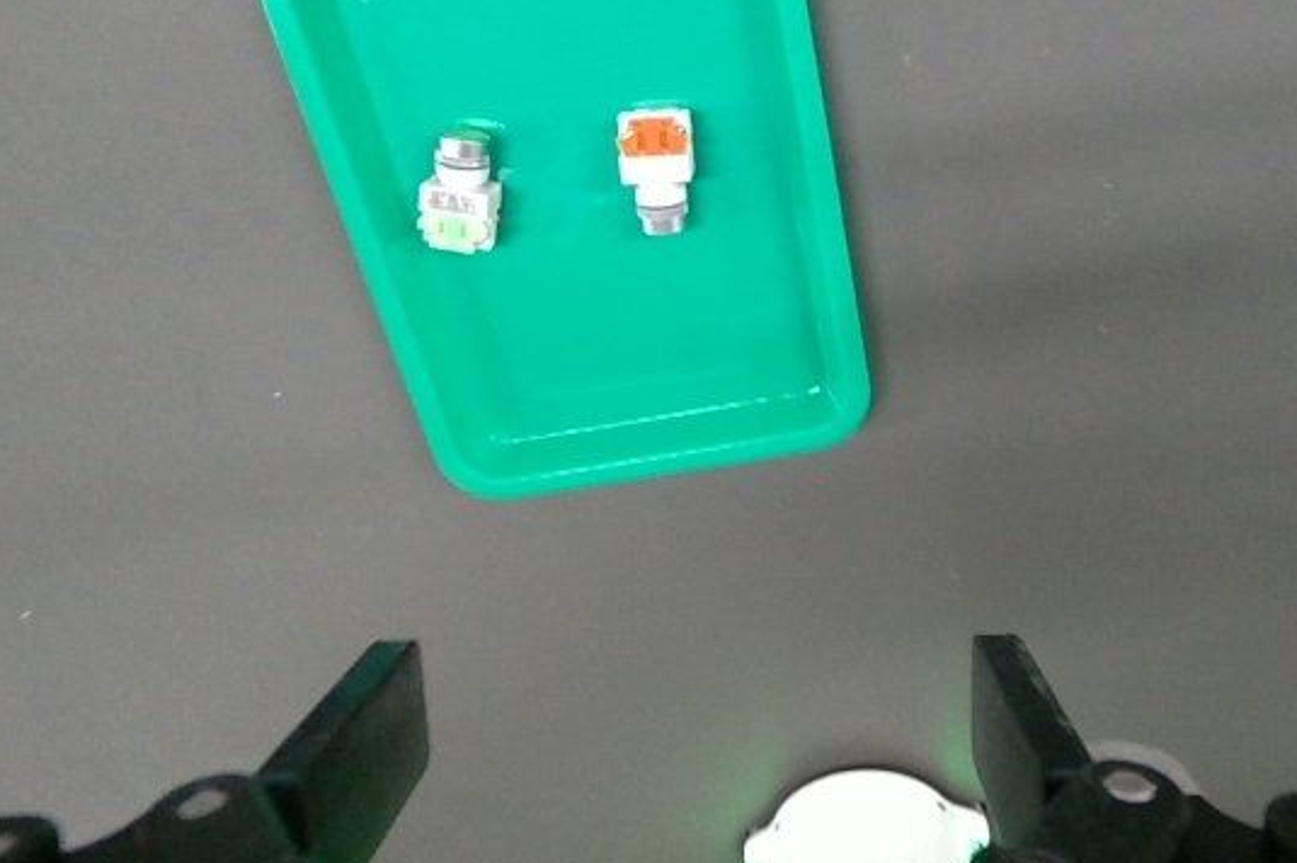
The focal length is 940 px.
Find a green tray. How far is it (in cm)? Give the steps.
Location: (541, 1)
Edge pixels: (344, 222), (824, 126)
Size in the image = sqrt((824 - 344)^2 + (222 - 126)^2) = 490 px
True size ≈ 26.1 cm
Depth = focal length * true size / size in the image = 940 * 26.1 / 490 = 50.1 cm
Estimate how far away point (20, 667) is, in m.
0.672
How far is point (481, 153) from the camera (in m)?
0.494
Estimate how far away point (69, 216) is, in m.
0.536
